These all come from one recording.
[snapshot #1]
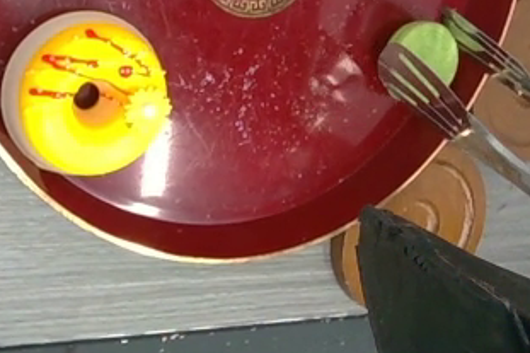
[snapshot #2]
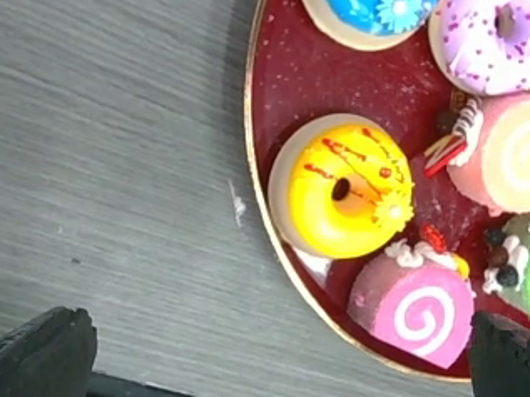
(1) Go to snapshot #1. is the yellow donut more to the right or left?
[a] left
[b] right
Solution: [a] left
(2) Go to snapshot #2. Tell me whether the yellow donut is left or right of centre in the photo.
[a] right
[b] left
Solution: [a] right
